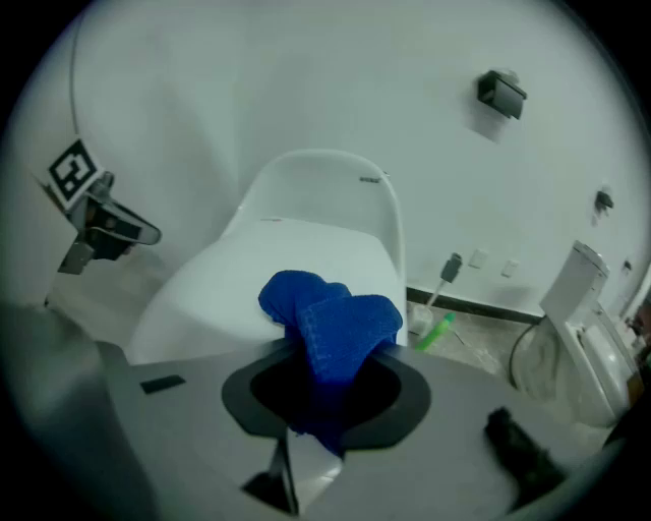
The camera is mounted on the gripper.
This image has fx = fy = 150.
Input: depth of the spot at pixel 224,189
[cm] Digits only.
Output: 65.0
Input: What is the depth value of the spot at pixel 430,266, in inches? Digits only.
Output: 26.2
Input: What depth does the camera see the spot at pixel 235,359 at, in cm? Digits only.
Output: 6.1
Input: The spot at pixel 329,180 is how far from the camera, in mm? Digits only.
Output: 356
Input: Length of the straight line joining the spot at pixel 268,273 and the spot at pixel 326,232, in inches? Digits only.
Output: 6.1
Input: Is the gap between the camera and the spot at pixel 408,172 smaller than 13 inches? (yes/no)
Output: no
